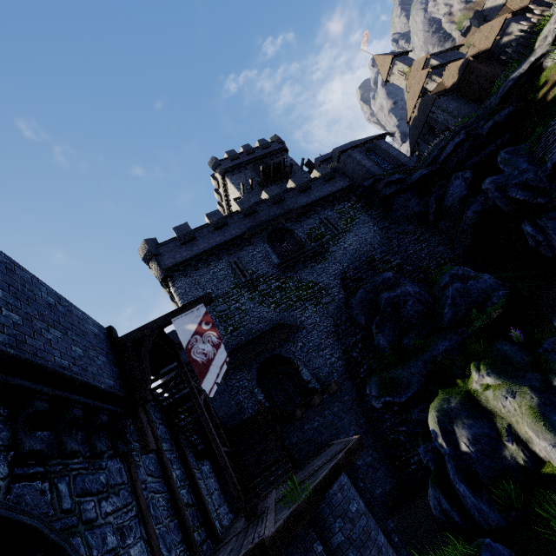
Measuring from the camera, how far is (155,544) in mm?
6297

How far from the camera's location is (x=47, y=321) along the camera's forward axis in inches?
230

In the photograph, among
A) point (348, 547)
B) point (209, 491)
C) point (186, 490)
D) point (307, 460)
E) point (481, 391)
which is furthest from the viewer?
point (307, 460)

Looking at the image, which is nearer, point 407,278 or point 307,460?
point 307,460

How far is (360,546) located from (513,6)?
4795cm

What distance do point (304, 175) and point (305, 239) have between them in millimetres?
16995

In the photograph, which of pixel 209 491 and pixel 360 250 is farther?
pixel 360 250

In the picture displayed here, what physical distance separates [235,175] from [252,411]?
1187 inches

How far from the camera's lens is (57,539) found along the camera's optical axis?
12.5 feet

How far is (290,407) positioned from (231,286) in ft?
35.8

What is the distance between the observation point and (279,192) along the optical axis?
2609 centimetres

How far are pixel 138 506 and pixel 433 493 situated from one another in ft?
33.2

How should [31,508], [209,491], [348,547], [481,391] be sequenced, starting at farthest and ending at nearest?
[209,491] → [481,391] → [348,547] → [31,508]

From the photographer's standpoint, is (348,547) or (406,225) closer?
(348,547)

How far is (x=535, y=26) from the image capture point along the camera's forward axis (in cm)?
2256

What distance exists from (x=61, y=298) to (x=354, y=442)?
997cm

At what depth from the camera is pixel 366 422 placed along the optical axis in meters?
16.6

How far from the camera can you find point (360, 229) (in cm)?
2489

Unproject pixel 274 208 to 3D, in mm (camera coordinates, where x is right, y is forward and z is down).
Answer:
(-281, 25672, -6378)

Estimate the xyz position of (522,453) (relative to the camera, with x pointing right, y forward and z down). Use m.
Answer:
(7.57, 8.61, 5.45)

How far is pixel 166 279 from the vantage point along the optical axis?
2219 cm

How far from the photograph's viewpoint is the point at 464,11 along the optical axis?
7938 centimetres

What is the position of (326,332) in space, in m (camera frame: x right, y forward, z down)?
(3.42, 19.70, 3.85)
